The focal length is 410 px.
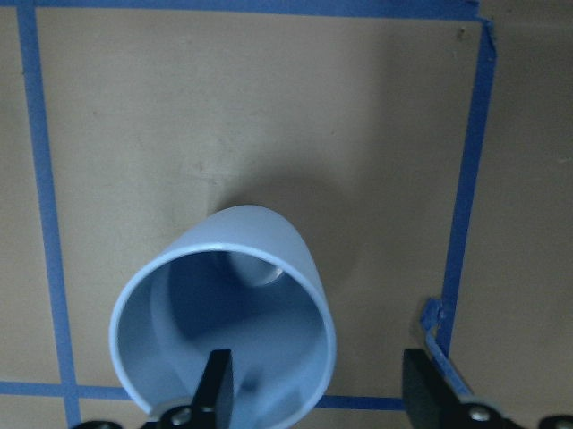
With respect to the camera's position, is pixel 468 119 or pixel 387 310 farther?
pixel 387 310

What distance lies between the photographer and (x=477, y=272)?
246mm

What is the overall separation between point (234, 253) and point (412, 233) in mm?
105

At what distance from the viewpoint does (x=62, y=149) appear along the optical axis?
0.230m

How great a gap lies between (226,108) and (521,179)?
168 mm

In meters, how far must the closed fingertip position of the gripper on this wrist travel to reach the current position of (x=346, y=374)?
0.119

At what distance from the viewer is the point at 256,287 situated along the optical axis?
24.9cm

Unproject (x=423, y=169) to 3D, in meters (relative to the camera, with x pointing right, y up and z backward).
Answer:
(0.074, 0.025, -0.230)

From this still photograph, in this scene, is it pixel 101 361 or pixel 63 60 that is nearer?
pixel 63 60

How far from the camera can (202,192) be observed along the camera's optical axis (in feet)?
0.773

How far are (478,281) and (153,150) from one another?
204mm

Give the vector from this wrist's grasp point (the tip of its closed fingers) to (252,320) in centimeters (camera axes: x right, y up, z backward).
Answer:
(-3.2, 0.2, -6.1)

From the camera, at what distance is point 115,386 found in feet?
0.895

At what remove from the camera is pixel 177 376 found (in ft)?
0.561

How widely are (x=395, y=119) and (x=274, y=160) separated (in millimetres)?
69

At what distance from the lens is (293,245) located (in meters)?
0.181

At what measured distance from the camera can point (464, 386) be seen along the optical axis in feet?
0.863

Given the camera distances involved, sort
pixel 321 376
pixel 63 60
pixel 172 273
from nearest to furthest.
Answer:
pixel 321 376 → pixel 172 273 → pixel 63 60

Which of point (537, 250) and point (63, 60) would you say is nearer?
point (63, 60)

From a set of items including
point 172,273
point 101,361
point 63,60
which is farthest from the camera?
point 101,361

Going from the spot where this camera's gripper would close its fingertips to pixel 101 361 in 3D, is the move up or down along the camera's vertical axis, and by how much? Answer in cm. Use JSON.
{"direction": "down", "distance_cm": 3.7}

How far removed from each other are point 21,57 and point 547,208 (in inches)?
11.78

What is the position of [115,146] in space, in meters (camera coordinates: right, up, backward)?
(-0.096, 0.038, -0.229)

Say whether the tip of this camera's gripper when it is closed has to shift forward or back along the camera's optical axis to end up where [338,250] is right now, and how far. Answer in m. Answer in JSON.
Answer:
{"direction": "forward", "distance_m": 0.083}

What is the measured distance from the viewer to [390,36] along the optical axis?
0.694ft

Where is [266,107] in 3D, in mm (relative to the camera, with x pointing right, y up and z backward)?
(-13, 57, -222)

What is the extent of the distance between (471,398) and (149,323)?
0.211m
